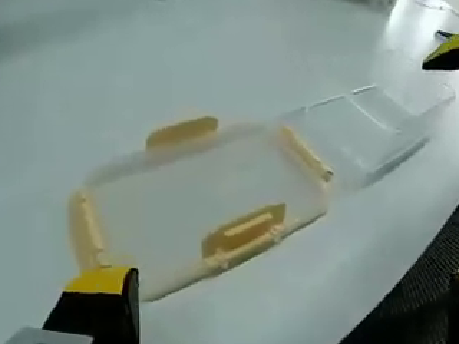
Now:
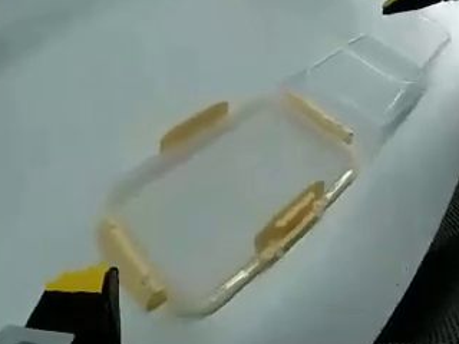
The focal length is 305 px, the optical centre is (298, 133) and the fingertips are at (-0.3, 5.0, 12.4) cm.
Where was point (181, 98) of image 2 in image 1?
[181, 109]
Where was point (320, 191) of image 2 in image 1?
[280, 214]
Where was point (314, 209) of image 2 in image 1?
[271, 232]
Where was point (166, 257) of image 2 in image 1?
[122, 240]
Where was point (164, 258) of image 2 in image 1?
[120, 240]
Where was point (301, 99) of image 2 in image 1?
[293, 133]
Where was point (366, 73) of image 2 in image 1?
[361, 121]
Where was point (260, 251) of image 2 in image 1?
[206, 256]
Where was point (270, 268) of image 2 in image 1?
[216, 277]
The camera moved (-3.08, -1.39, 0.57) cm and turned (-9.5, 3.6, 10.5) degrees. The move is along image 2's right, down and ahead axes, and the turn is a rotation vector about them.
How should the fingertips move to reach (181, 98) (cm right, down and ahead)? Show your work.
Same point in image 1: (181, 109)
Lens distortion: small
With the camera's turn undone = (181, 109) rotated by (9.5, -3.6, -10.5) degrees = (148, 81)
Disparity in x = 148 - 181 = -33 px
Pixels from centre = 148 - 298 = -150 px
Depth = (focal length · move right - pixels from centre · move ahead) / disparity = (305 · (-3.08) - (-150) · 0.57) / (-33) = (-939.4 - (-85.5)) / (-33) = -853.9 / (-33) = 25.9 cm
Right of the camera ≈ -10.6 cm
Down from the camera ≈ -3.2 cm
From the fingertips = (right, down, depth) - fingertips = (-10.6, -3.2, 25.9) - (-0.3, 5.0, 12.4) = (-10.3, -8.2, 13.5) cm
Between the fingers? no
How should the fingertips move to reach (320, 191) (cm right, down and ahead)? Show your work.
Same point in image 1: (280, 214)
Lens distortion: small
With the camera's turn undone = (280, 214) rotated by (9.5, -3.6, -10.5) degrees = (272, 166)
Disparity in x = 272 - 320 = -48 px
Pixels from centre = 272 - 298 = -26 px
Depth = (focal length · move right - pixels from centre · move ahead) / disparity = (305 · (-3.08) - (-26) · 0.57) / (-48) = (-939.4 - (-14.82)) / (-48) = -924.58 / (-48) = 19.3 cm
Right of the camera = (x - centre x) · depth / focal length = (320 - 298) · 19.3 / 305 = 1.4 cm
Down from the camera = (y - centre y) · depth / focal length = (191 - 133) · 19.3 / 305 = 3.7 cm
From the fingertips = (right, down, depth) - fingertips = (1.4, 3.7, 19.3) - (-0.3, 5.0, 12.4) = (1.7, -1.3, 6.9) cm
Between the fingers? no
